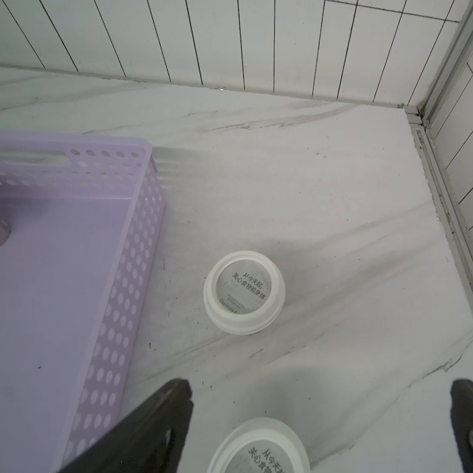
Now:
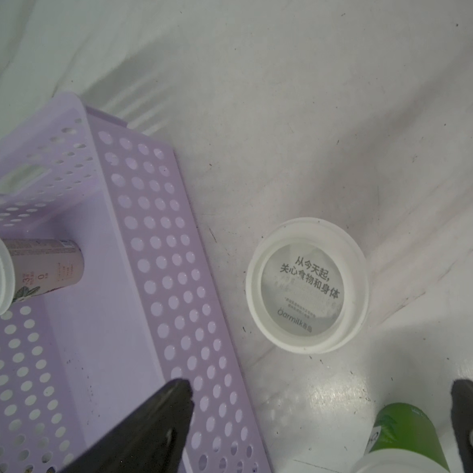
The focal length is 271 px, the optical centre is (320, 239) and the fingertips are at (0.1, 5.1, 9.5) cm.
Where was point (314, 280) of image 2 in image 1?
[251, 287]
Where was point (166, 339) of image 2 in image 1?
[107, 317]
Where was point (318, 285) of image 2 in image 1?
[253, 290]
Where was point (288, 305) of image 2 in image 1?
[228, 298]
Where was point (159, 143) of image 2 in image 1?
[163, 194]
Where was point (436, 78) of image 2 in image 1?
[335, 236]
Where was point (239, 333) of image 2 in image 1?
[142, 348]
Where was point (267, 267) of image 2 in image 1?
[225, 270]
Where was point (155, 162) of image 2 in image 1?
[156, 201]
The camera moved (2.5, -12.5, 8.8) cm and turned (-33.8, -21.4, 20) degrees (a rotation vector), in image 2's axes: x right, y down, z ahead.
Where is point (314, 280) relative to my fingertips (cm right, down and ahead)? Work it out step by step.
In image 1: (251, 287)
Lens distortion: small
With the camera's turn undone = (251, 287) rotated by (33.8, 21.4, -20) degrees = (345, 126)
Parallax in y = 126 - 280 = -154 px
Pixels from centre = 126 - 239 = -113 px
Depth = (focal length * move down - pixels from centre * move ahead) / parallax = (271 * (-12.5) - (-113) * 8.8) / (-154) = (-3387.5 - (-994.4)) / (-154) = -2393.1 / (-154) = 15.5 cm
Right of the camera: about -0.4 cm
Down from the camera: about 2.2 cm
From the fingertips = (right, down, depth) - fingertips = (-0.4, 2.2, 15.5) - (0.1, 5.1, 9.5) = (-0.5, -2.9, 6.0) cm
Between the fingers? no
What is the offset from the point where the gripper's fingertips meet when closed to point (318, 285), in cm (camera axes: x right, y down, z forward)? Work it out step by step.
In image 1: (253, 290)
Lens distortion: small
With the camera's turn undone = (253, 290) rotated by (33.8, 21.4, -20) degrees = (348, 128)
Parallax in y = 128 - 285 = -157 px
Pixels from centre = 128 - 239 = -111 px
Depth = (focal length * move down - pixels from centre * move ahead) / parallax = (271 * (-12.5) - (-111) * 8.8) / (-157) = (-3387.5 - (-976.8)) / (-157) = -2410.7 / (-157) = 15.4 cm
Right of the camera: about -0.2 cm
Down from the camera: about 2.4 cm
From the fingertips = (right, down, depth) - fingertips = (-0.2, 2.4, 15.4) - (0.1, 5.1, 9.5) = (-0.3, -2.7, 5.9) cm
Between the fingers? no
